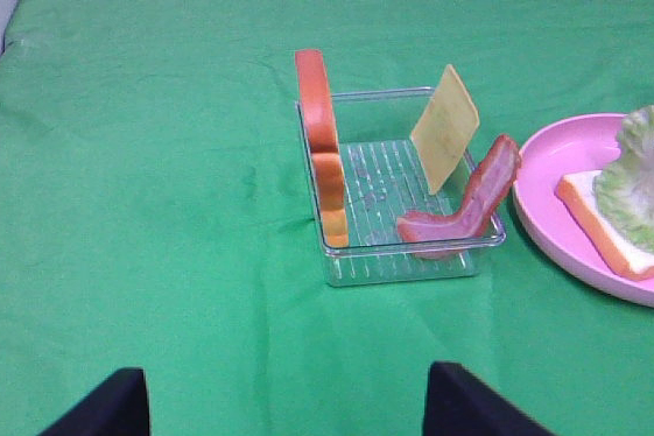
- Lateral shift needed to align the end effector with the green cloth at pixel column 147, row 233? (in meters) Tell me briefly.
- Probably 0.109 metres left.
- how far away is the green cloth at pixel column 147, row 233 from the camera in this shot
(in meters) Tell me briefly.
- 0.484 metres or so.
